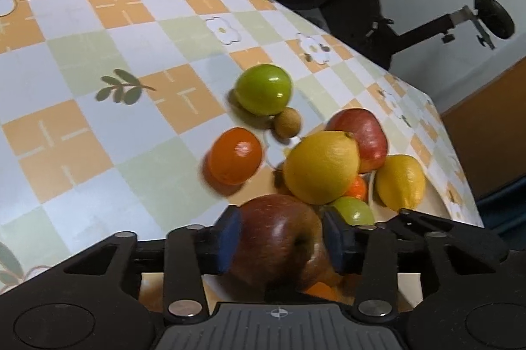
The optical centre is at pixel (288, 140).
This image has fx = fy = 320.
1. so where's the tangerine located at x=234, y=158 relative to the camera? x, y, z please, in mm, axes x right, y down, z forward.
(-29, 13, 211)
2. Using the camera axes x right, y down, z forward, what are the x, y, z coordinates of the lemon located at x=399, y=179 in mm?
(120, 42, 304)
